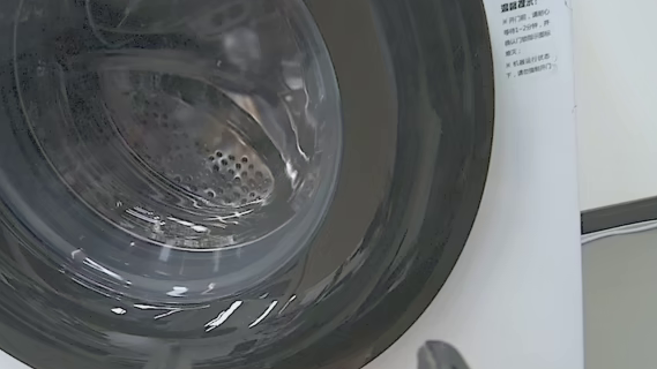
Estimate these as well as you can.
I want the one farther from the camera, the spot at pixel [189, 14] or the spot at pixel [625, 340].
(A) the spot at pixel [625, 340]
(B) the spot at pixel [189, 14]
A

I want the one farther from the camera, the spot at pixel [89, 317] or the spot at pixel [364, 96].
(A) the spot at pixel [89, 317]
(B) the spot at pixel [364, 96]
A

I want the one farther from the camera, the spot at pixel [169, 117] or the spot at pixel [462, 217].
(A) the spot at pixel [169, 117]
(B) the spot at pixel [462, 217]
A

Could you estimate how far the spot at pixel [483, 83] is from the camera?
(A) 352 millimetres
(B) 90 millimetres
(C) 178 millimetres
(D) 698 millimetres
A

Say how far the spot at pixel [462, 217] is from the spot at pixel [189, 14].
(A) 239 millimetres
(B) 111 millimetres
A

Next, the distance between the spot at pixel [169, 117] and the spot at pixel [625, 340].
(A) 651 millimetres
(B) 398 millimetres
A

